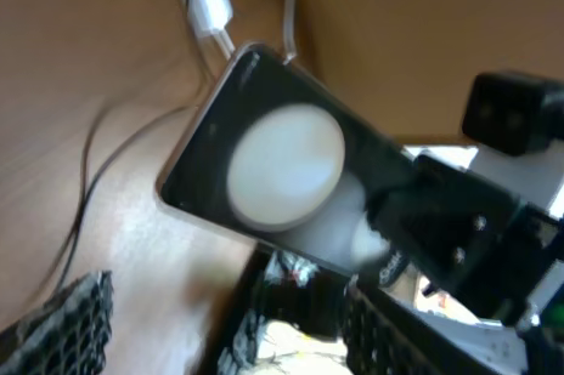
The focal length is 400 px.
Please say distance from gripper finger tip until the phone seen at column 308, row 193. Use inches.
About 3.6 inches
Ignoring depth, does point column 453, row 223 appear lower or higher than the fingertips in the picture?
Higher
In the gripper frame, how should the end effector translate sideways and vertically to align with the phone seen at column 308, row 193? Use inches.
1.3 inches to the right / 0.8 inches down
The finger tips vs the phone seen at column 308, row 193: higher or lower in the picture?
Lower
